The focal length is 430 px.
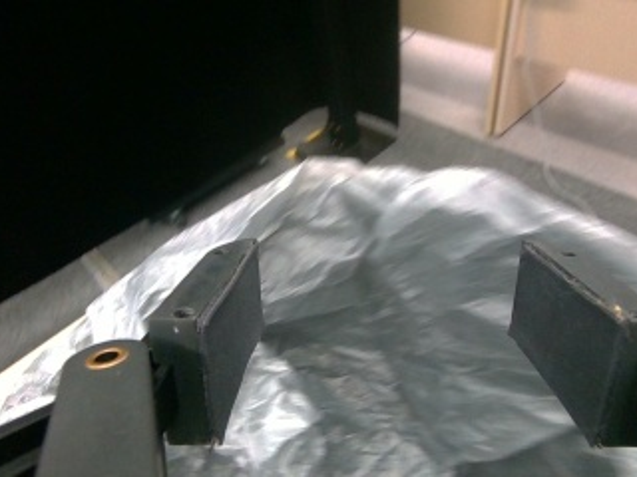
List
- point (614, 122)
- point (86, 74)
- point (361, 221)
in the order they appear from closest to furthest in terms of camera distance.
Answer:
point (361, 221) → point (86, 74) → point (614, 122)

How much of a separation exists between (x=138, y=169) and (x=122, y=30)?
403 mm

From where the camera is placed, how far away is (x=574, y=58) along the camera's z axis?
4.309 ft

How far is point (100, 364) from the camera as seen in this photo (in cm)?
6.7

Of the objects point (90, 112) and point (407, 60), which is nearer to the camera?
point (90, 112)

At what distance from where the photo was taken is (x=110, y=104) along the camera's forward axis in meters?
1.218

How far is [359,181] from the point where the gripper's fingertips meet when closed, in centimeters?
8.9

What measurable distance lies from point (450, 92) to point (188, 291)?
82.11 inches

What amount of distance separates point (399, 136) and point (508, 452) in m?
1.681

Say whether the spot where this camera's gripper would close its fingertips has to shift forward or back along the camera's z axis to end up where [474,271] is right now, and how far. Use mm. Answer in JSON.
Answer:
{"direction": "forward", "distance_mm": 67}

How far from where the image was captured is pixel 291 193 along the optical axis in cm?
19.4

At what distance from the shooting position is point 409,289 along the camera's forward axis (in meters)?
0.200

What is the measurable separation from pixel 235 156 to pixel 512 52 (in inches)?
40.54

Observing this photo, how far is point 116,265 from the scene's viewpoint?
1.504m

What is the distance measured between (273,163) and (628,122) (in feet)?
4.607

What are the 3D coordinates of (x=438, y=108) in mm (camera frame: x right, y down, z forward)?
(531, -573, 1867)

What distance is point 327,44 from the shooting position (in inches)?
56.24

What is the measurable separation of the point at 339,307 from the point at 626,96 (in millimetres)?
2093

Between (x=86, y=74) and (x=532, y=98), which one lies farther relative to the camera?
(x=532, y=98)

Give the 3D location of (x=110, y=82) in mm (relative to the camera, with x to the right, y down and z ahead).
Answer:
(-551, -417, 1187)

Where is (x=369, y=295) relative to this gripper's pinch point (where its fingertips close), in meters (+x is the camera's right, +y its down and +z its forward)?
(0.010, 0.022, 0.107)

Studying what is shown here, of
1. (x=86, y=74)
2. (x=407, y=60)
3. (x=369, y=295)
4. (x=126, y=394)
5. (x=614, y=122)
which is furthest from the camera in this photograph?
(x=407, y=60)

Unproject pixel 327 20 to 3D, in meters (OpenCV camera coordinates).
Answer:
(0.031, -0.691, 1.369)

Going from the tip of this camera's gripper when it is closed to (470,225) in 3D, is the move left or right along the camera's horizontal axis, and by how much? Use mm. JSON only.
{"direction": "right", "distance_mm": 46}

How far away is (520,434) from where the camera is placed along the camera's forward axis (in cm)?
18.0

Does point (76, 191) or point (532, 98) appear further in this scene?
point (532, 98)

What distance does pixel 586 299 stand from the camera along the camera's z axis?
0.239 ft
